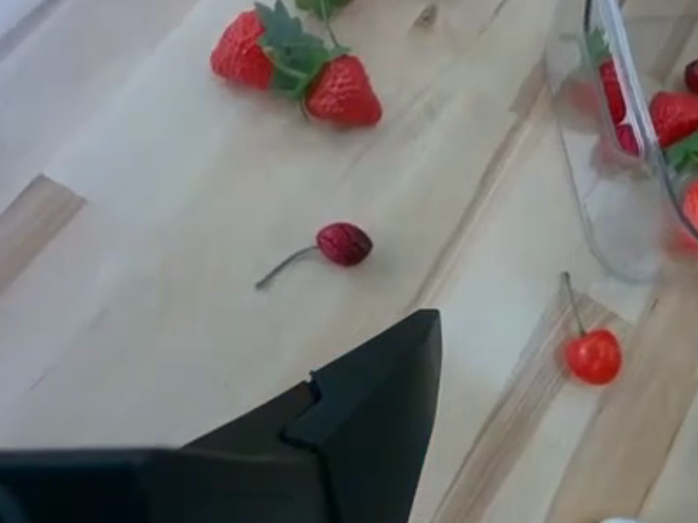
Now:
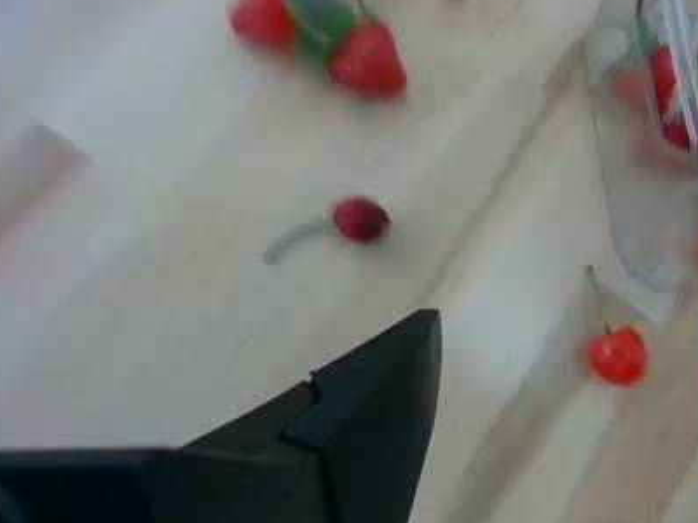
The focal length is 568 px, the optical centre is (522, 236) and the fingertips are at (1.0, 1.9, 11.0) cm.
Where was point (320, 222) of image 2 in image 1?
[305, 250]
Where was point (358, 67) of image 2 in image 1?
[333, 100]
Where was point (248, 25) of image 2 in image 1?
[226, 69]
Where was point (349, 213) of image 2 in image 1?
[333, 239]
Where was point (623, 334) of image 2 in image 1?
[597, 335]
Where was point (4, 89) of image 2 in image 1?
[6, 145]
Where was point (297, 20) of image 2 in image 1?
[272, 60]
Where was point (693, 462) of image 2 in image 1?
[670, 455]
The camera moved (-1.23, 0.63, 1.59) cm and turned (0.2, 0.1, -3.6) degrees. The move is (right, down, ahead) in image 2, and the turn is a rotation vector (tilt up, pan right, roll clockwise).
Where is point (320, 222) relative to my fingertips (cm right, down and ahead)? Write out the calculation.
In image 1: (305, 250)
Lens distortion: small, but there's too little parallax to triangulate reliably
Depth by eye ≈ 24.2 cm
Right of the camera = (x - centre x) * depth / focal length = (320 - 522) * 24.2 / 568 = -8.6 cm
Down from the camera = (y - centre y) * depth / focal length = (222 - 236) * 24.2 / 568 = -0.6 cm
From the fingertips = (right, down, depth) - fingertips = (-8.6, -0.6, 24.2) - (1.0, 1.9, 11.0) = (-9.6, -2.5, 13.2) cm
Is that point where the fingertips would close? no
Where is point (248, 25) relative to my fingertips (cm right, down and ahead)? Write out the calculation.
In image 1: (226, 69)
Lens distortion: small
Corrected for the turn = (226, 69) rotated by (-0.2, -0.1, 3.6) degrees = (236, 53)
Disparity in y = 53 - 25 = 28 px
Pixels from centre = 53 - 236 = -183 px
Depth = (focal length * move down - pixels from centre * move ahead) / disparity = (568 * 0.63 - (-183) * 1.59) / 28 = (357.84 - (-290.97)) / 28 = 648.81 / 28 = 23.2 cm
Right of the camera = (x - centre x) * depth / focal length = (248 - 522) * 23.2 / 568 = -11.2 cm
Down from the camera = (y - centre y) * depth / focal length = (25 - 236) * 23.2 / 568 = -8.6 cm
From the fingertips = (right, down, depth) - fingertips = (-11.2, -8.6, 23.2) - (1.0, 1.9, 11.0) = (-12.2, -10.5, 12.2) cm
Is that point where the fingertips would close? no
